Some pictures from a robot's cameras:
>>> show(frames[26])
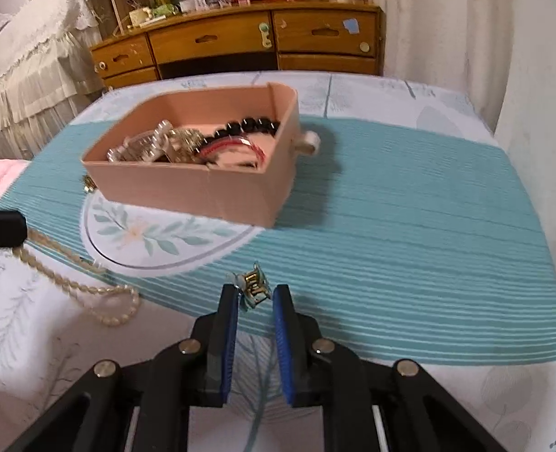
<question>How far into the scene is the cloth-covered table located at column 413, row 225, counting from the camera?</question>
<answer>17.9 cm.</answer>
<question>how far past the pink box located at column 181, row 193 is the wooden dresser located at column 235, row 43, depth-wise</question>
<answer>61.2 cm.</answer>
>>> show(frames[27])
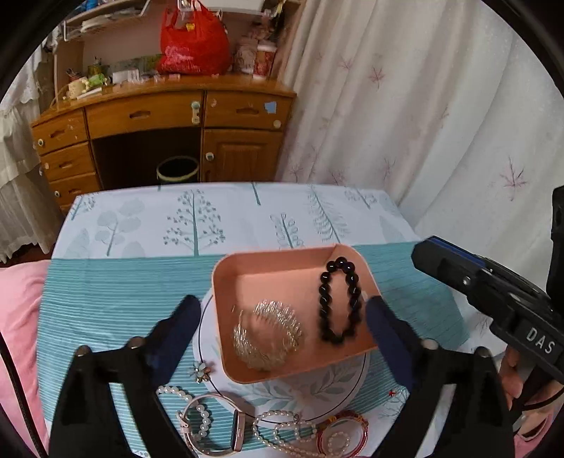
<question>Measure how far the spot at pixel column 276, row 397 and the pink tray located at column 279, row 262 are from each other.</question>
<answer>15.0 cm.</answer>
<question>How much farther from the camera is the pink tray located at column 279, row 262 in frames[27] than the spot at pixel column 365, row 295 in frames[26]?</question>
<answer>9.8 cm.</answer>
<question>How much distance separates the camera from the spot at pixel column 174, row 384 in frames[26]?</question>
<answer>6.1 cm.</answer>
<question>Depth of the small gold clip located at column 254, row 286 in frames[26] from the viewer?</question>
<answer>12.7 cm.</answer>
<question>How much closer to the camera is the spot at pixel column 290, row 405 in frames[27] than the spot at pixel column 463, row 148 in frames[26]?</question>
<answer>6.3 cm.</answer>
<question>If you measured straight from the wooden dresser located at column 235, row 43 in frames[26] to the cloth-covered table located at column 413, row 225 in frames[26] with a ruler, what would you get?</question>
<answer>90.6 cm.</answer>
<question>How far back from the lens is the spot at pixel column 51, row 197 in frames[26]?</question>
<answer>24.1 cm.</answer>
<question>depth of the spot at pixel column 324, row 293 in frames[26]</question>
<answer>15.4 cm.</answer>
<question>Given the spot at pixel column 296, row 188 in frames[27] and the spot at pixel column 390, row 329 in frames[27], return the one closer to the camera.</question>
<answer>The spot at pixel column 390, row 329 in frames[27].</answer>
